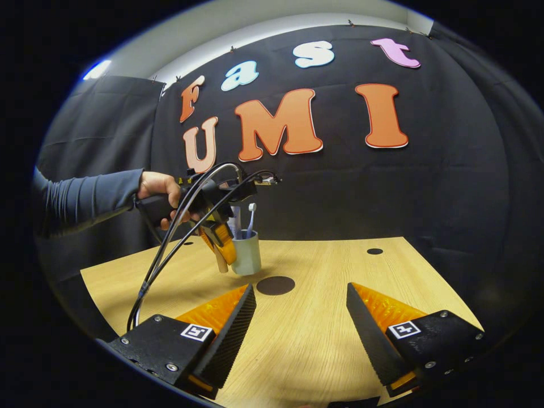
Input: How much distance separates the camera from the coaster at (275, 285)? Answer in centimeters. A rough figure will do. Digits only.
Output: 39
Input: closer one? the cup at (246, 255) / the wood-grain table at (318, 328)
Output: wood-grain table
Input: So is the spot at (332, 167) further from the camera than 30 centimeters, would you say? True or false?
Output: True
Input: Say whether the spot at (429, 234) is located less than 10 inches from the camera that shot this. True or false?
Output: False
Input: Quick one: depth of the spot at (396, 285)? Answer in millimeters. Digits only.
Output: 277
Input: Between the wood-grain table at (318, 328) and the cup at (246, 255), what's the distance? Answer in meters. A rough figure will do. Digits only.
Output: 0.23
